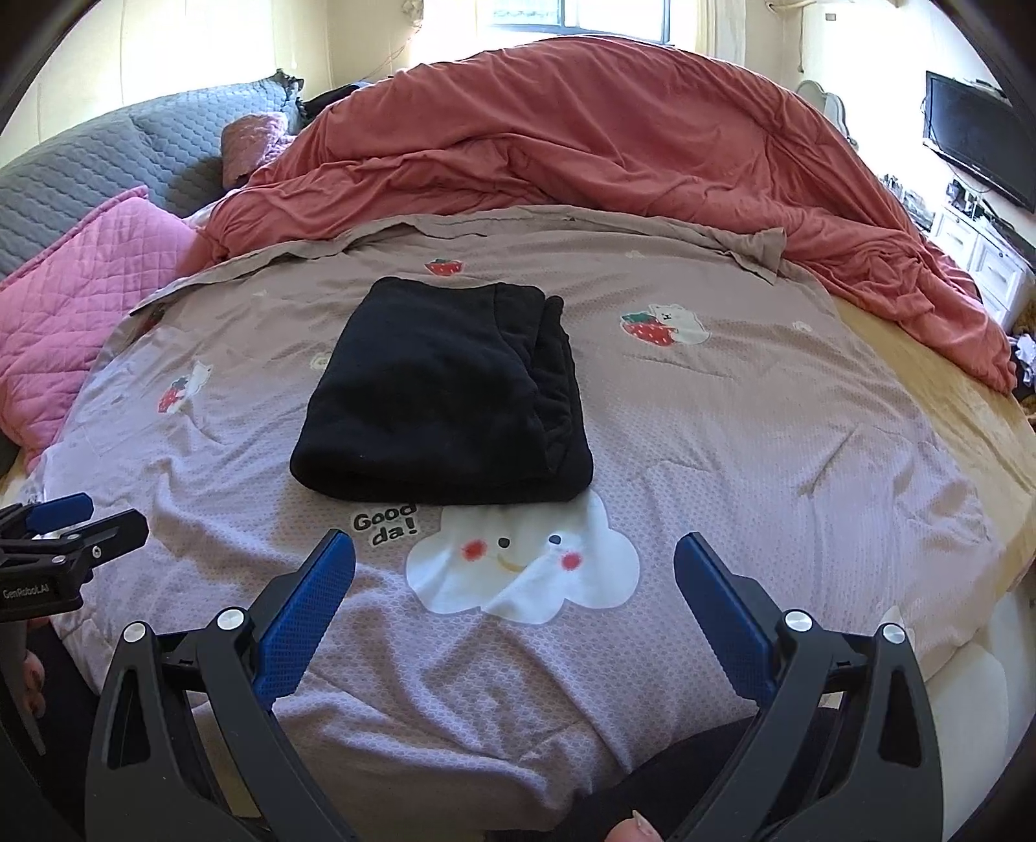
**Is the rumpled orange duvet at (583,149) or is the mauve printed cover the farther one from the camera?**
the rumpled orange duvet

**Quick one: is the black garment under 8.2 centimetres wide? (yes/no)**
no

